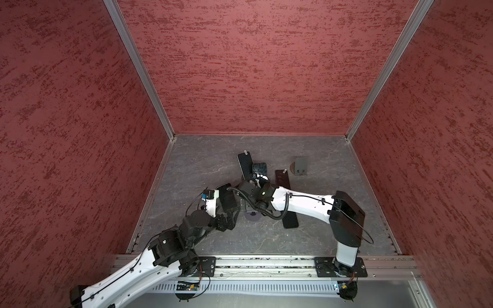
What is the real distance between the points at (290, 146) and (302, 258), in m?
0.62
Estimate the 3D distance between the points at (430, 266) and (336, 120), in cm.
80.4
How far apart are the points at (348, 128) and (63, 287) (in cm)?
148.6
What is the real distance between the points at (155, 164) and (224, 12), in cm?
84.9
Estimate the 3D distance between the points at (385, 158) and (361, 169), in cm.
20.7
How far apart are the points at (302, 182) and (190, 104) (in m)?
0.78
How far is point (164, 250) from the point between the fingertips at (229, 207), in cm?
27.3
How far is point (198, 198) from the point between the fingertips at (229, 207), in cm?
29.2
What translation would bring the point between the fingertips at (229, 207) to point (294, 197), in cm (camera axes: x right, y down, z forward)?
21.6, -8.0, -18.2
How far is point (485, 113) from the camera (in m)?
0.54
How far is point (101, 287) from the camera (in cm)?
46.7
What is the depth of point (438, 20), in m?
0.68
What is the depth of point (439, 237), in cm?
67.0
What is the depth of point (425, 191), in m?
0.72
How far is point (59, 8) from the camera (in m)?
0.54
